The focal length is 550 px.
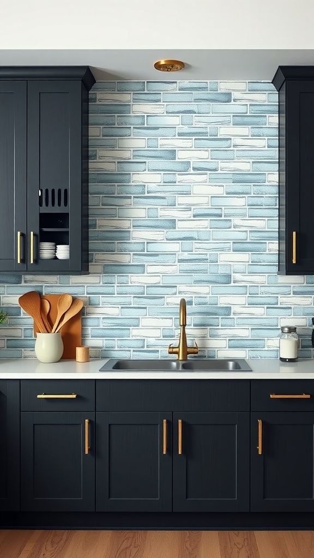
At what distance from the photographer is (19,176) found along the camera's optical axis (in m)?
3.09

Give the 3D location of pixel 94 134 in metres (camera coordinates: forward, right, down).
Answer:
(3.38, -0.38, -0.88)

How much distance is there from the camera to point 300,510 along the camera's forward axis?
2.88 meters

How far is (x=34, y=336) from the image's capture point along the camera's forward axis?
11.2ft

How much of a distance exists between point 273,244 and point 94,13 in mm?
1640

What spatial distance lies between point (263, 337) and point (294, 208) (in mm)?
807

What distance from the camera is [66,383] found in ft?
9.45

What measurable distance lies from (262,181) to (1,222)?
1558 mm

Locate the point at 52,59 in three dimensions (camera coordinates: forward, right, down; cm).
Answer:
(298, -56, -119)

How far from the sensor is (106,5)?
9.32 ft

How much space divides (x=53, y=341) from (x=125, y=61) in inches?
63.4

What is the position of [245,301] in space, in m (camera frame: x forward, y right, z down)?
(3.38, 0.54, 0.14)

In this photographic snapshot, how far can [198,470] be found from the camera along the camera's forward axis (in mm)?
2889

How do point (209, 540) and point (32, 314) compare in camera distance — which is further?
point (32, 314)

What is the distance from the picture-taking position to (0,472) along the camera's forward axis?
2877 mm

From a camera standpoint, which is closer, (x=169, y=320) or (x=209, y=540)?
(x=209, y=540)

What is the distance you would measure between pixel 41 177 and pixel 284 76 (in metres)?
1.47

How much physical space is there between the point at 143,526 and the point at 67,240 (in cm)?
165

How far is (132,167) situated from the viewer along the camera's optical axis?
3375mm

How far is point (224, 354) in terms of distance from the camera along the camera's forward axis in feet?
11.1
